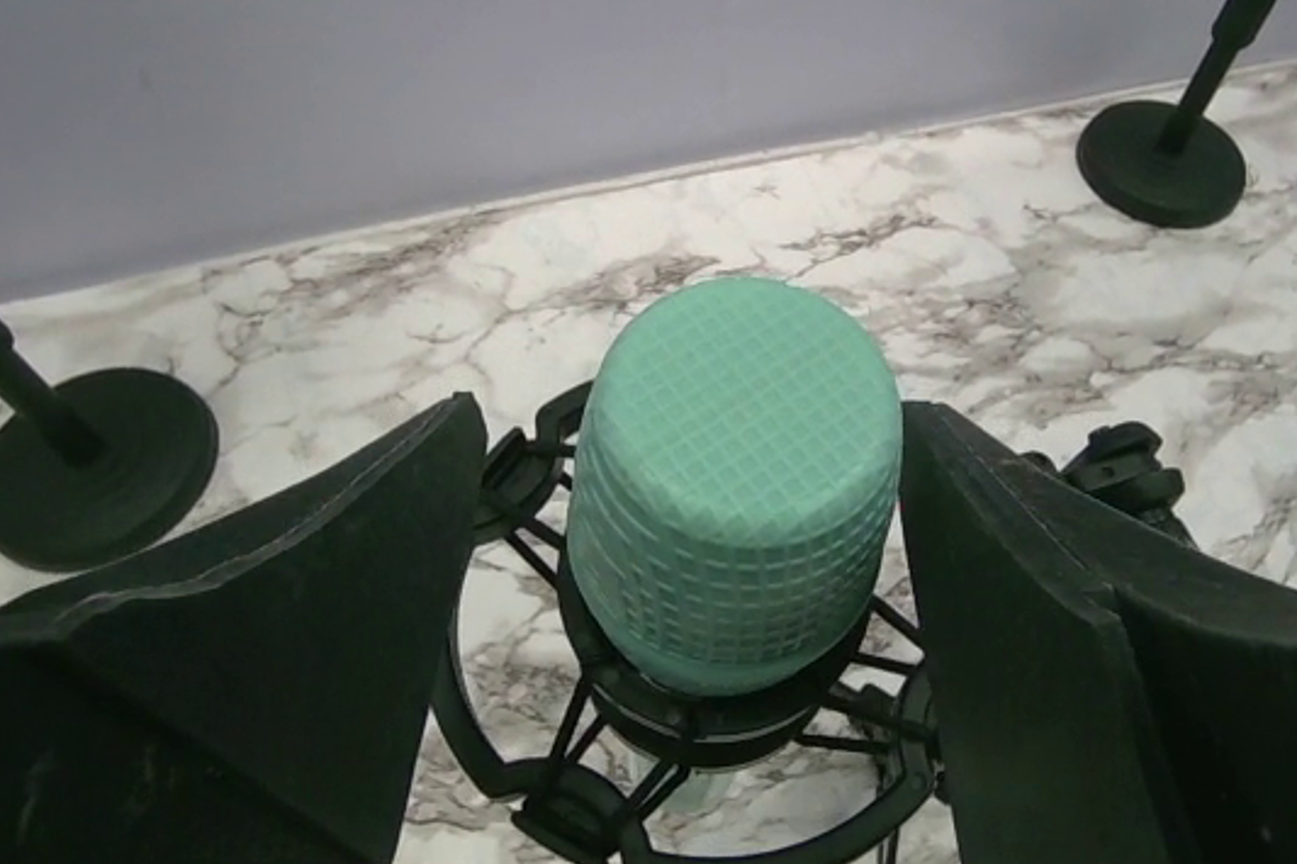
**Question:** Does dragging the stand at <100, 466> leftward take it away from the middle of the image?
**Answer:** yes

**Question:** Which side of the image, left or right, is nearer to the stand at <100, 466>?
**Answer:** left

